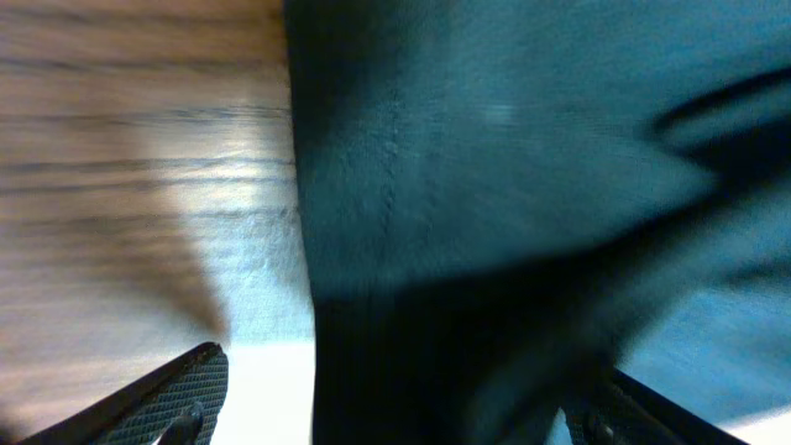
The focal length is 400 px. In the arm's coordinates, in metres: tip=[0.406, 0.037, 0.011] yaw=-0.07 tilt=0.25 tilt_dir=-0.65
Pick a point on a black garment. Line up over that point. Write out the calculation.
Black garment: pixel (539, 140)
Going straight down, the gripper lands at: (382, 320)
Error right in the picture ~ 0.035 m
Error up in the picture ~ 0.049 m
Picture right, in the arm's axes = (cos(yaw), sin(yaw)) = (cos(-0.07), sin(-0.07)) = (0.998, -0.070)
Picture up, in the arm's axes = (-sin(yaw), cos(yaw)) = (0.070, 0.998)
Move = error right * picture right + error up * picture up = 0.035 * (0.998, -0.070) + 0.049 * (0.070, 0.998) = (0.038, 0.046) m
Target = tip + move = (0.406, 0.037) + (0.038, 0.046) = (0.444, 0.083) m
Length of the move = sqrt(0.038**2 + 0.046**2) = 0.060 m
Lined up to begin with (within 0.02 m)? 0.060 >= 0.02, so no
